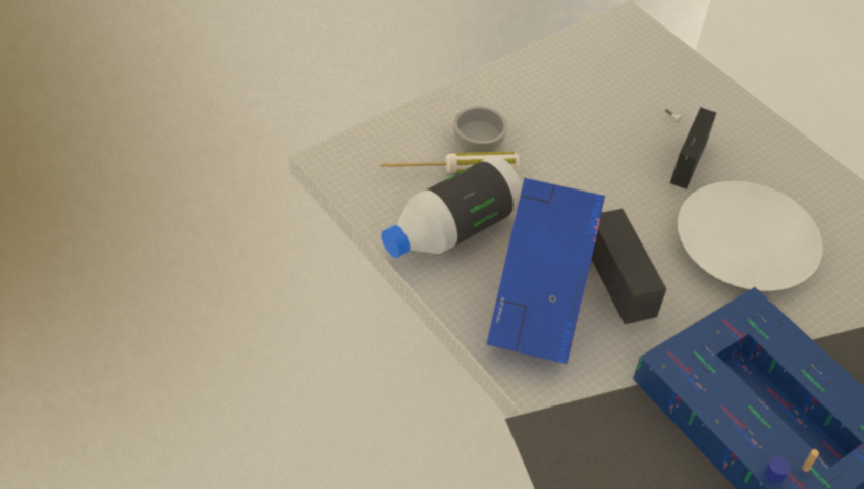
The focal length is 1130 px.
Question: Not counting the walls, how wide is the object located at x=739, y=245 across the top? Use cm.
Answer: 15

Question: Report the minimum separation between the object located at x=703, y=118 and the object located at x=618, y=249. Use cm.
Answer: 10

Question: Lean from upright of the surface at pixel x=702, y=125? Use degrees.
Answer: 90

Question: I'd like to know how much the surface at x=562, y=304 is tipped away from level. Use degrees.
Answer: 41

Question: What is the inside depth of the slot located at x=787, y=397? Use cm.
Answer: 3

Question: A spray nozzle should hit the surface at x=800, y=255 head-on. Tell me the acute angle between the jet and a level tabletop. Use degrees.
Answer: 68

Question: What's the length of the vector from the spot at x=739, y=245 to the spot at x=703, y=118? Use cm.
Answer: 15

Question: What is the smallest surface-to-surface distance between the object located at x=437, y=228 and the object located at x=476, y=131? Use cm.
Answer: 4

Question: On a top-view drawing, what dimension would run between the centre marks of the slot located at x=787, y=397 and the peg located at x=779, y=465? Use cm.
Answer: 8

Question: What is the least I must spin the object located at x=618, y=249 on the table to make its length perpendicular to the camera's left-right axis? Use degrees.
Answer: 21

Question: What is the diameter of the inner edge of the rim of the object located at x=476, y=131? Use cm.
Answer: 5

